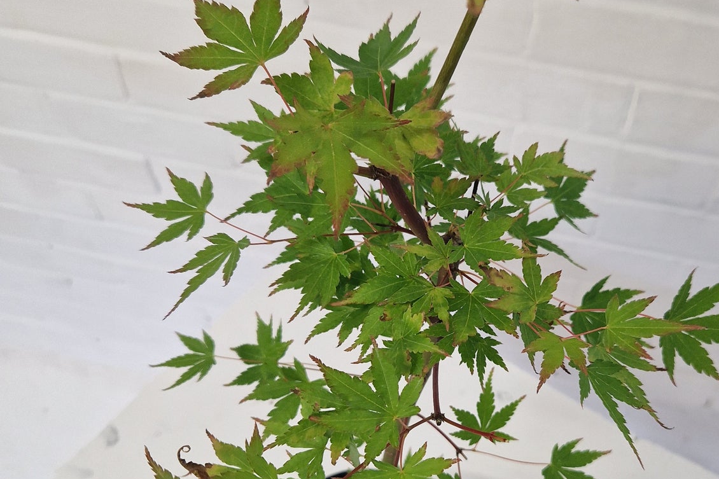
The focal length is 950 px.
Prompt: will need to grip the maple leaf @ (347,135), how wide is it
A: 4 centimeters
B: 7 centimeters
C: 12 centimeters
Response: B

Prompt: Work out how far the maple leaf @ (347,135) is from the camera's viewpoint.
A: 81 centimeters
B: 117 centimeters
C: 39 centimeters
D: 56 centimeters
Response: C

